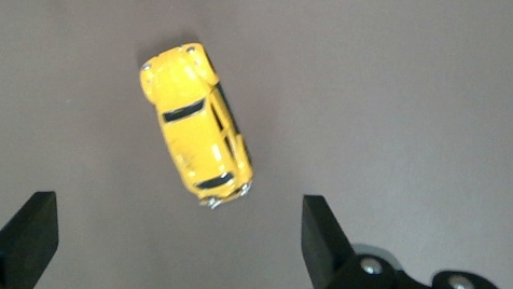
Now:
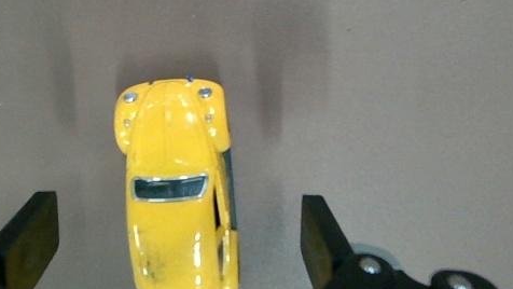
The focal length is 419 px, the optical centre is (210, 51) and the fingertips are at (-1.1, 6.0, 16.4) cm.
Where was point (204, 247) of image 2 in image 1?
[215, 141]
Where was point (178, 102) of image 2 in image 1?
[176, 62]
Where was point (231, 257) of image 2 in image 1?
[237, 145]
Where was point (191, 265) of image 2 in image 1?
[211, 155]
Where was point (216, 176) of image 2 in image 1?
[211, 97]
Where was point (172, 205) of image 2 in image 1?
[187, 120]
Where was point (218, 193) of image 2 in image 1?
[215, 108]
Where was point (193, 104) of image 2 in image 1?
[186, 60]
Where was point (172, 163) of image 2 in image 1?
[182, 97]
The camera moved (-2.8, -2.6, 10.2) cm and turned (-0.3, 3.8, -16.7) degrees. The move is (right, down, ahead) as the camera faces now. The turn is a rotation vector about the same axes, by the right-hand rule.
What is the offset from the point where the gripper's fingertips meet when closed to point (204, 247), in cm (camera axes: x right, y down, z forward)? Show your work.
In image 1: (215, 141)
Lens distortion: small
With the camera's turn undone = (215, 141) rotated by (0.3, -3.8, 16.7) degrees = (162, 133)
Parallax in y = 133 - 247 = -114 px
Pixels from centre = 133 - 51 = 82 px
Depth = (focal length * move down - pixels from centre * move ahead) / parallax = (419 * (-2.6) - 82 * 10.2) / (-114) = (-1089.4 - 836.4) / (-114) = -1925.8 / (-114) = 16.9 cm
Right of the camera = (x - centre x) * depth / focal length = (204 - 210) * 16.9 / 419 = -0.2 cm
Down from the camera = (y - centre y) * depth / focal length = (247 - 51) * 16.9 / 419 = 7.9 cm
Offset = (right, down, depth) - fingertips = (-0.2, 7.9, 16.9) - (-1.1, 6.0, 16.4) = (0.9, 1.9, 0.5) cm
Between the fingers? no
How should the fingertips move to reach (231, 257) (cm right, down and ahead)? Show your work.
In image 1: (237, 145)
Lens distortion: small
With the camera's turn undone = (237, 145) rotated by (0.3, -3.8, 16.7) degrees = (182, 143)
Parallax in y = 143 - 257 = -114 px
Pixels from centre = 143 - 51 = 92 px
Depth = (focal length * move down - pixels from centre * move ahead) / parallax = (419 * (-2.6) - 92 * 10.2) / (-114) = (-1089.4 - 938.4) / (-114) = -2027.8 / (-114) = 17.8 cm
Right of the camera = (x - centre x) * depth / focal length = (231 - 210) * 17.8 / 419 = 0.9 cm
Down from the camera = (y - centre y) * depth / focal length = (257 - 51) * 17.8 / 419 = 8.8 cm
Offset = (right, down, depth) - fingertips = (0.9, 8.8, 17.8) - (-1.1, 6.0, 16.4) = (2.0, 2.8, 1.4) cm
Between the fingers? no
